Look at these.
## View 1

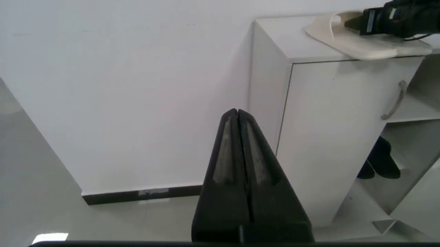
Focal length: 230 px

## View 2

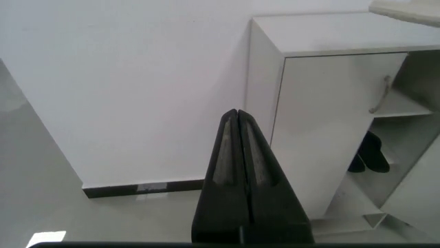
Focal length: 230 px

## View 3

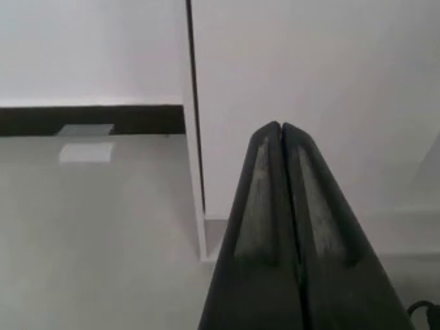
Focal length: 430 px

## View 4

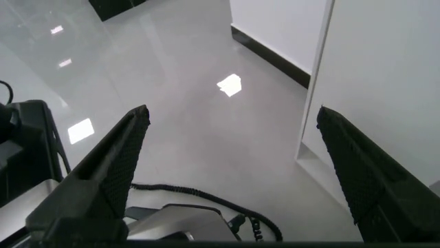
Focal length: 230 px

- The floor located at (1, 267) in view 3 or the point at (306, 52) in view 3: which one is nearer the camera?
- the point at (306, 52) in view 3
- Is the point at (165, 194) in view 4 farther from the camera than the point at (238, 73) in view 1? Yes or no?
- yes
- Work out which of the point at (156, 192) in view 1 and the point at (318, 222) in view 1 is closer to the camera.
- the point at (318, 222) in view 1
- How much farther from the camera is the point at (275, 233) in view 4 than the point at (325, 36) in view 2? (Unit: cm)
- 16.7 cm
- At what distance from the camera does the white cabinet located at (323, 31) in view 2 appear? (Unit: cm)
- 33.8 cm
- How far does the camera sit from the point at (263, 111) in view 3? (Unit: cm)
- 30.8 cm
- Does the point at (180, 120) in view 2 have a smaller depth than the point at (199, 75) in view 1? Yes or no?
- no
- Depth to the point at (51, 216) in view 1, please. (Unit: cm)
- 67.6 cm
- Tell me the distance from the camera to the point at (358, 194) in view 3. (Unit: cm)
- 38.6 cm
